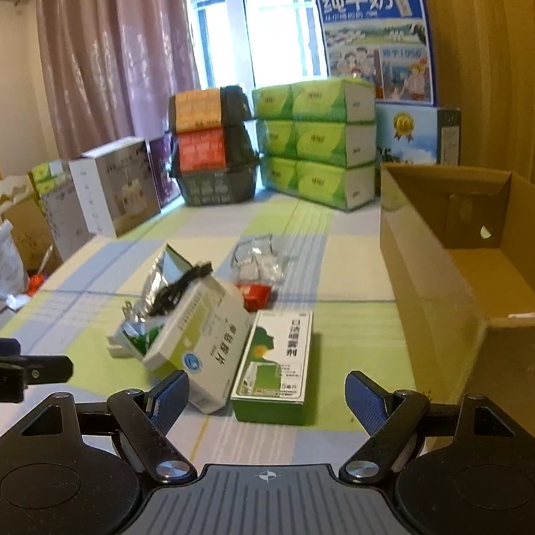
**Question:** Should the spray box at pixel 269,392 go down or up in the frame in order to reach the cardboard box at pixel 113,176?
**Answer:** up

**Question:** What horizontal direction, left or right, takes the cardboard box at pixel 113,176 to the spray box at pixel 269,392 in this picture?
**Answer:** right

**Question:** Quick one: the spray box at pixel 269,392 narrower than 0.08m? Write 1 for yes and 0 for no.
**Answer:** 1

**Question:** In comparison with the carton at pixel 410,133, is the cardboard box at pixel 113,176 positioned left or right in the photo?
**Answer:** left

